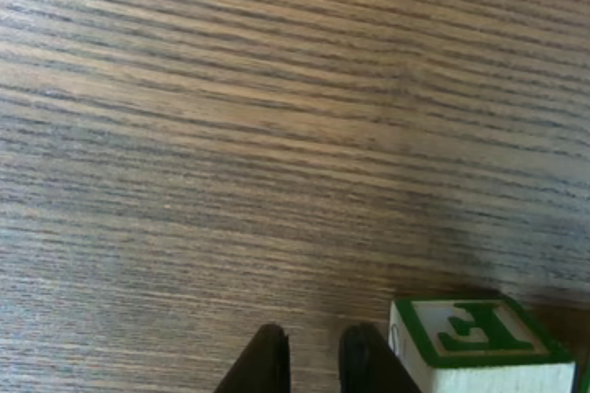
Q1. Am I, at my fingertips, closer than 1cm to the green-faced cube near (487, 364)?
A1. No

